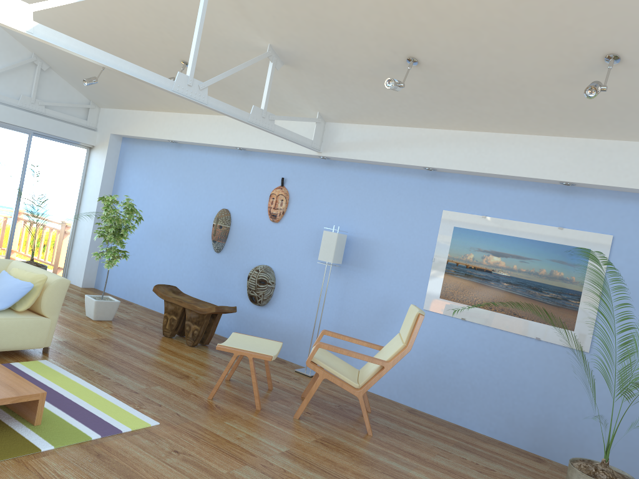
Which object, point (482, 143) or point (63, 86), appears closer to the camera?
point (482, 143)

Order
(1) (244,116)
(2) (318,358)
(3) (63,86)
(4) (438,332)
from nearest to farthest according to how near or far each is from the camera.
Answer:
(2) (318,358) < (1) (244,116) < (4) (438,332) < (3) (63,86)

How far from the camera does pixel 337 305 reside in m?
5.66

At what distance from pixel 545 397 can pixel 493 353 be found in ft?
1.71

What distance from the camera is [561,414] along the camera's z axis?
4409 mm

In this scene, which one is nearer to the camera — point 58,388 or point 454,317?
point 58,388

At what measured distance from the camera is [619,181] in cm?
416

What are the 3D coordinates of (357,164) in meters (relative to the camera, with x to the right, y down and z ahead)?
(0.39, -0.77, 5.69)

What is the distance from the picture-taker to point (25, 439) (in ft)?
9.97

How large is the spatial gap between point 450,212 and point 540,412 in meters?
1.85

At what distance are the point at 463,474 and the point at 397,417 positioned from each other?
3.31ft

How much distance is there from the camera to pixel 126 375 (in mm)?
4464

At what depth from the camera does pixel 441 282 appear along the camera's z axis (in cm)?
506

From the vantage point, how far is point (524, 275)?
4661 millimetres

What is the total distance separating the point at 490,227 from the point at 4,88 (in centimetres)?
605

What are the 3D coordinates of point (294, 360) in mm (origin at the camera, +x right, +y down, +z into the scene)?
(-269, 1286, 5894)

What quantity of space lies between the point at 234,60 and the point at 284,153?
45.9 inches

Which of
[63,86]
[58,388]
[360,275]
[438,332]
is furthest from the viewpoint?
[63,86]

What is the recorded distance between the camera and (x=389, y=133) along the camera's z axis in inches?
208

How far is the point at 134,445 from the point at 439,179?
11.2ft

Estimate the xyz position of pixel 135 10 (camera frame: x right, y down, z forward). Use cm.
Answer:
(-173, -215, 520)

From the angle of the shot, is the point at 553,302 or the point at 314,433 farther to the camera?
the point at 553,302

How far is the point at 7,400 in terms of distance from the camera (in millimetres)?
3060
